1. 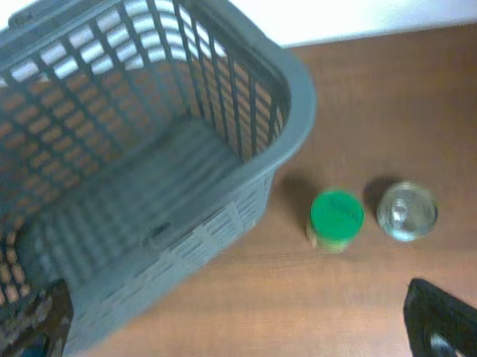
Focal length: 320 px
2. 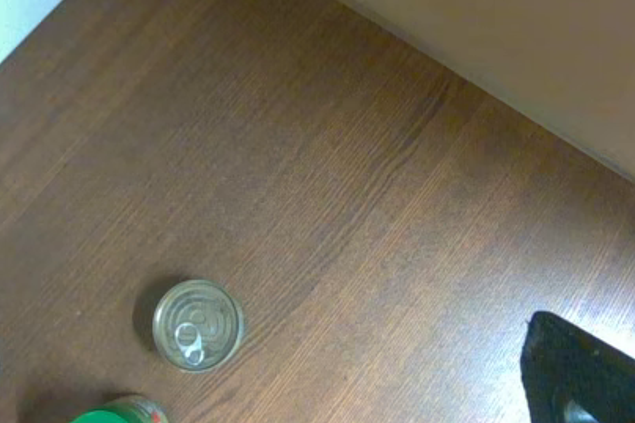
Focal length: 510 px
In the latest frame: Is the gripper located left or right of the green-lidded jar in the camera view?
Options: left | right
right
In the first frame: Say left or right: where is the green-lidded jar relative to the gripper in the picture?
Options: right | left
right
